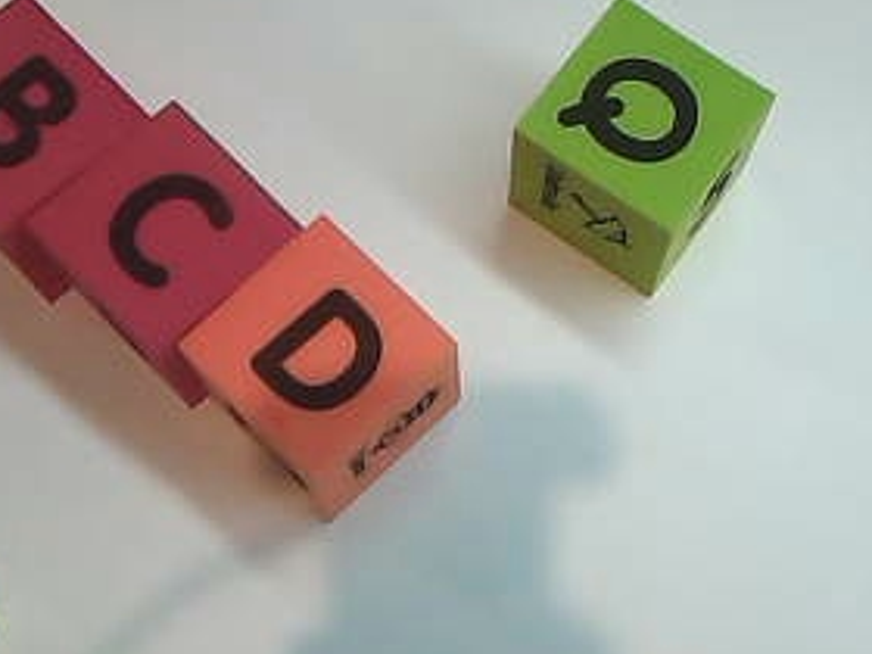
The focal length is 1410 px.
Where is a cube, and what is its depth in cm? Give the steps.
Location: (636, 138)
Edge pixels: (568, 238), (696, 46)
Apparent size = √((696 − 568)² + (238 − 46)²) = 231 px
Actual size ≈ 6.4 cm
Distance from the camera = focal length × actual size ÷ apparent size = 1410 × 6.4 ÷ 231 = 39.1 cm
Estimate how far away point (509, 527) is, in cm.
39.7
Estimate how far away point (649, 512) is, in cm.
40.0
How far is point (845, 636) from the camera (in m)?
0.393
